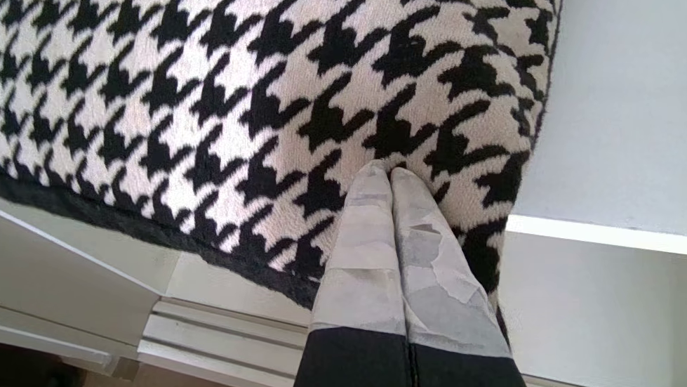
The z-distance from the camera to pixel 234,342 is 66.9 cm.
Relative to the camera, pixel 70,100 sits at a depth of 19.9 cm.
The distance between the lens and pixel 295,213 is 16.8 cm.
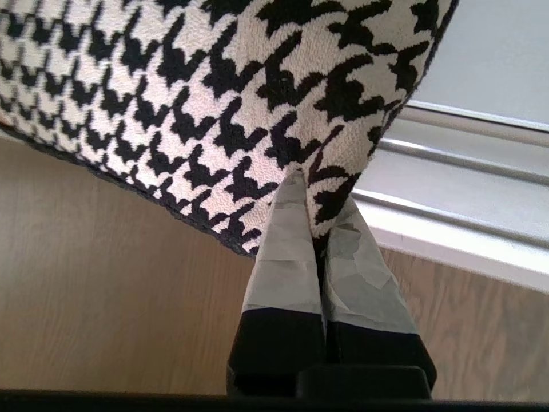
The z-distance from the camera to pixel 433,301 is 32.3 cm.
Relative to the camera, pixel 512,229 sits at a depth of 25.2 cm.
The distance between the lens and pixel 210,257 is 37.4 cm.
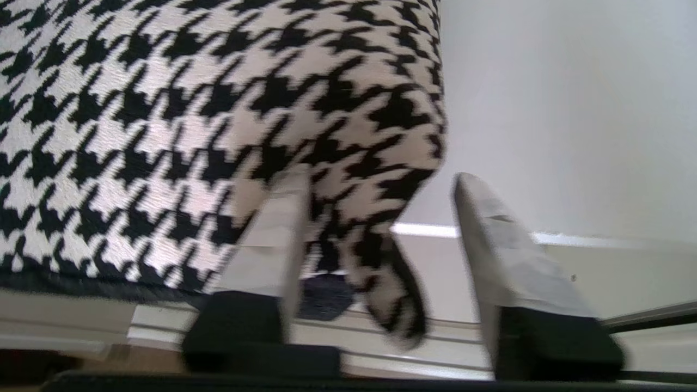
The z-distance from the camera to pixel 462,135 is 22.2 cm.
Relative to the camera, pixel 175,248 sits at a depth of 14.9 cm.
The distance between the lens and pixel 267,111 is 14.1 cm.
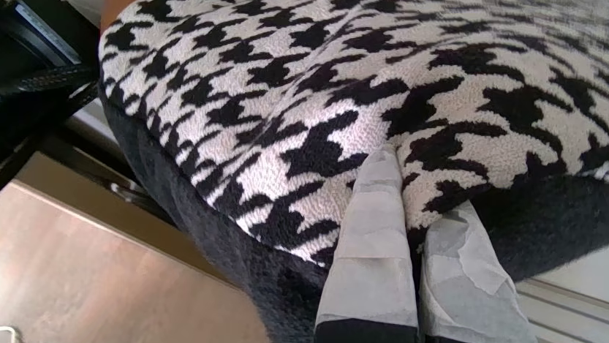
The z-distance from the camera to pixel 119,326 is 129.3 cm.
Relative to the camera, pixel 297,129 sits at a depth of 16.2 cm.
The distance between the lens and pixel 194,301 is 120.7 cm.
